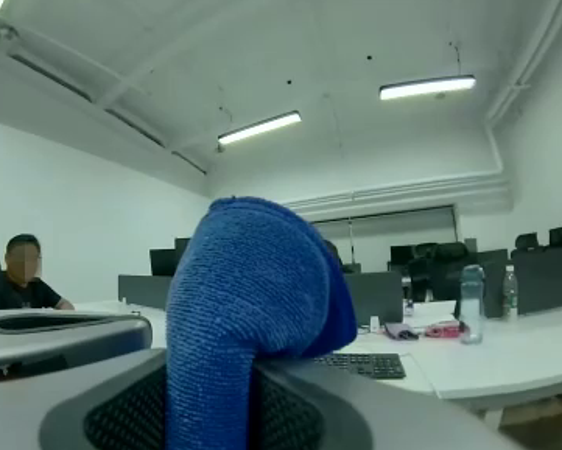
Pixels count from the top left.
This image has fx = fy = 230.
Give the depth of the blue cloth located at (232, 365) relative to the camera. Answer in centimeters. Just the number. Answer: 7.5
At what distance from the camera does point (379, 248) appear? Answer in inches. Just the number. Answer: 158.2
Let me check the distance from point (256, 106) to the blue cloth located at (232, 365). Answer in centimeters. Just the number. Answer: 381.3
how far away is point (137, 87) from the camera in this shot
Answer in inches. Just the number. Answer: 85.6
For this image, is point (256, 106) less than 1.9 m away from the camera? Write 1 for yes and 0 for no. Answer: 0
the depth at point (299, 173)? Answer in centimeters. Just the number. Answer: 430.8
